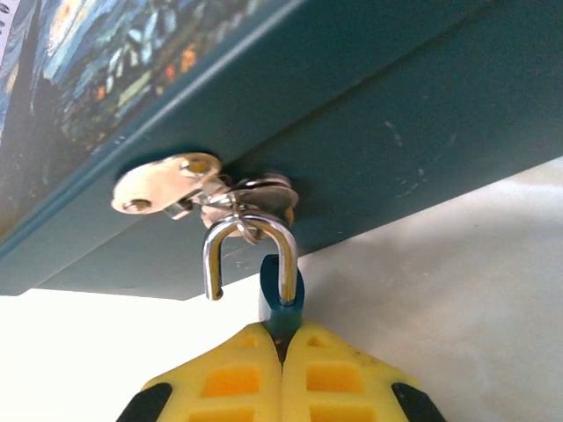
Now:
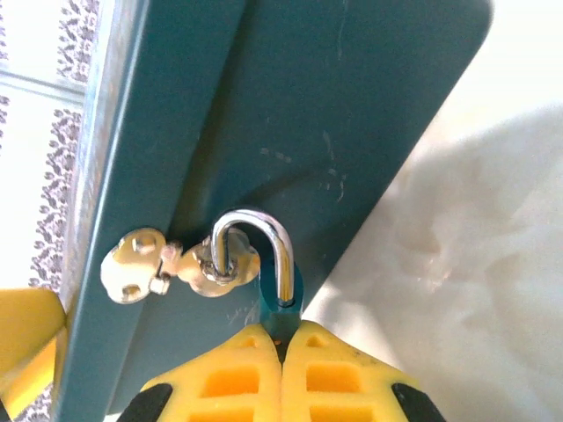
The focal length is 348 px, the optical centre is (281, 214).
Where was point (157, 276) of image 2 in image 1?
moved
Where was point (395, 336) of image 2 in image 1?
[458, 242]
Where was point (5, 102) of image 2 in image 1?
out of view
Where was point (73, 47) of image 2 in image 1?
out of view
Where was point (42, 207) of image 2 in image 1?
out of view
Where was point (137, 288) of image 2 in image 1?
moved
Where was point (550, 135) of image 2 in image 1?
out of view
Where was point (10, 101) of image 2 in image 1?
out of view
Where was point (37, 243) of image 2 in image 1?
out of view
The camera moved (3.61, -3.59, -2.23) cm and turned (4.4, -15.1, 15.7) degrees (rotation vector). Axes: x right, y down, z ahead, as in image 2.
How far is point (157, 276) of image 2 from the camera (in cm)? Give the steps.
Match in image 1: it moved, so can't triangulate
Estimated depth ~ 8.4 cm
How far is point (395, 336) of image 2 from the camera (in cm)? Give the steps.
Match in image 1: (458, 242)
Lens distortion: small
Corrected for the turn = (458, 242) rotated by (-4.4, 15.1, -15.7) degrees = (600, 204)
Disparity in x = 600 - 395 = 205 px
Pixels from centre = 600 - 281 = 319 px
Depth = (focal length * move right - pixels from centre * move ahead) / disparity = (348 * 3.61 - 319 * (-2.23)) / 205 = (1256.28 - (-711.37)) / 205 = 1967.65 / 205 = 9.6 cm
